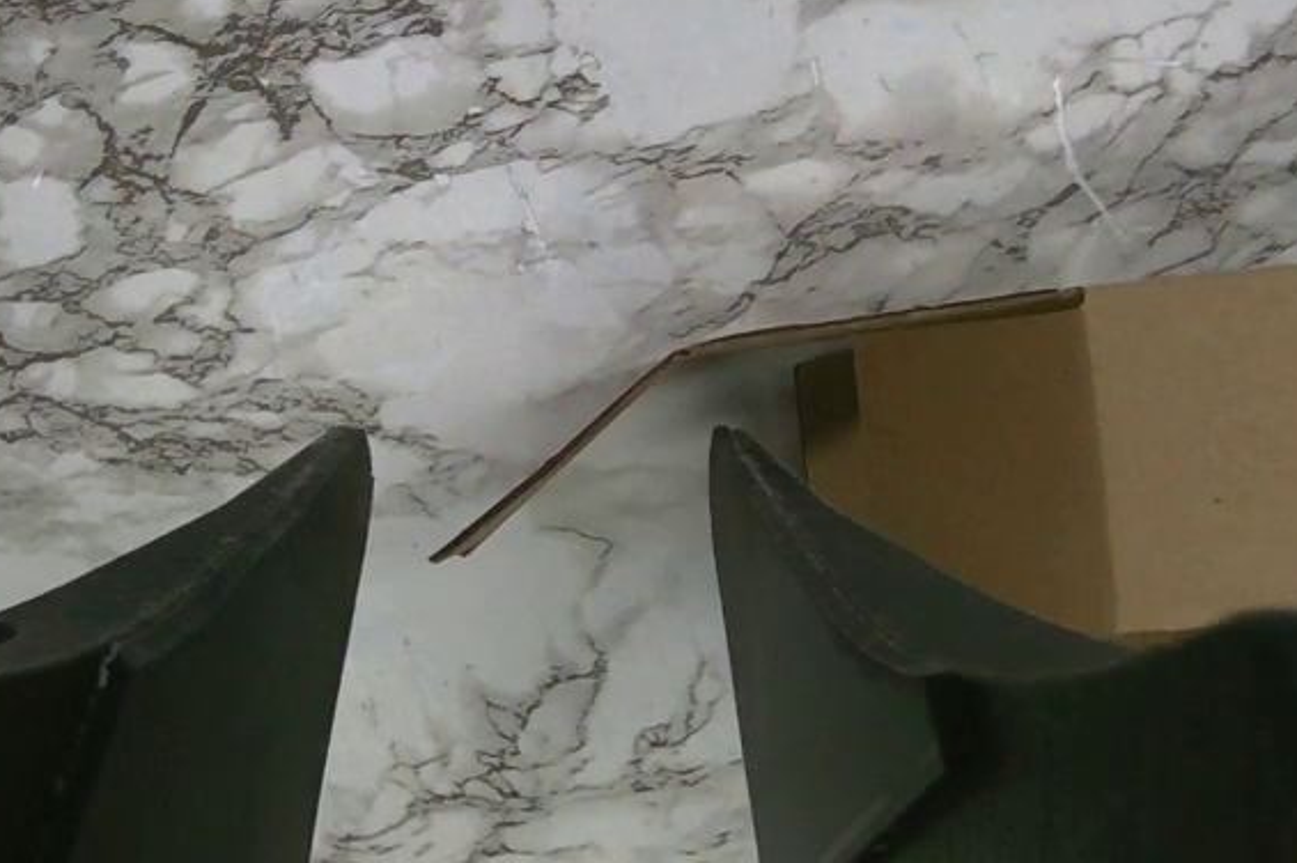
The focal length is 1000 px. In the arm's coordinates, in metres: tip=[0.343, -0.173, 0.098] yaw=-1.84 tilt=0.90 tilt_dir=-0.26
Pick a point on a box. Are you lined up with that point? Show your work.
Box: at (1174, 451)
Where the gripper would land if lowered vertically: (555, 414)
Gap right in the picture ~ 0.090 m
Gap up in the picture ~ 0.000 m
Picture right, in the arm's axes = (cos(yaw), sin(yaw)) = (cos(-1.84), sin(-1.84)) = (-0.266, -0.964)
Picture up, in the arm's axes = (-sin(yaw), cos(yaw)) = (0.964, -0.266)
Move = gap right * picture right + gap up * picture up = 0.090 * (-0.266, -0.964) + 0.000 * (0.964, -0.266) = (-0.024, -0.087) m
Goal = tip + move = (0.343, -0.173) + (-0.024, -0.087) = (0.319, -0.260) m
Length of the move = sqrt((-0.024)**2 + (-0.087)**2) = 0.090 m
Lined up (within 0.02 m)? 0.090 >= 0.02, so no
